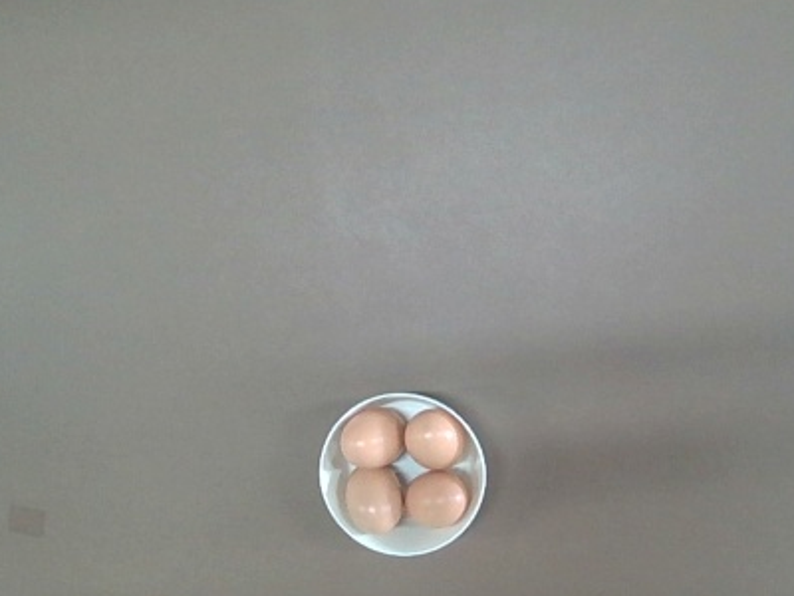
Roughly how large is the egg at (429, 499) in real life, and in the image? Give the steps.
True span ≈ 4.7 cm
Opposite edges: (405, 499), (469, 499)
Span in pixels = 469 − 405 = 64 px
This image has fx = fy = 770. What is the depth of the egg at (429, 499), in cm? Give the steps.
Depth = focal length × true span / span in pixels = 770 × 4.7 / 64 = 56.5 cm
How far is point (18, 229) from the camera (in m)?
0.586
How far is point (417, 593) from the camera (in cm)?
60.5
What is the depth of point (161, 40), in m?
0.561
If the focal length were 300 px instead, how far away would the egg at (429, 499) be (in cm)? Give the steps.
Depth = focal length × true span / span in pixels = 300 × 4.7 / 64 = 22.0 cm
